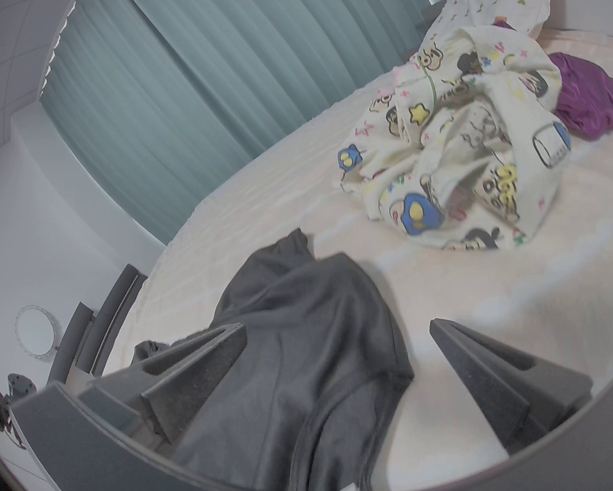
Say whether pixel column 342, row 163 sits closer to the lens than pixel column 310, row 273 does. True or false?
False.
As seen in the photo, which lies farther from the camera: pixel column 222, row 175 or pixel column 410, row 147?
pixel column 222, row 175
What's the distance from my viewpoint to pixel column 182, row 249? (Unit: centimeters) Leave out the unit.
76.8
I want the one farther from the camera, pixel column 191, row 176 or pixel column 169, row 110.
pixel column 191, row 176
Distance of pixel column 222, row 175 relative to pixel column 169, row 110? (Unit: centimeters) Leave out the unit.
69.1
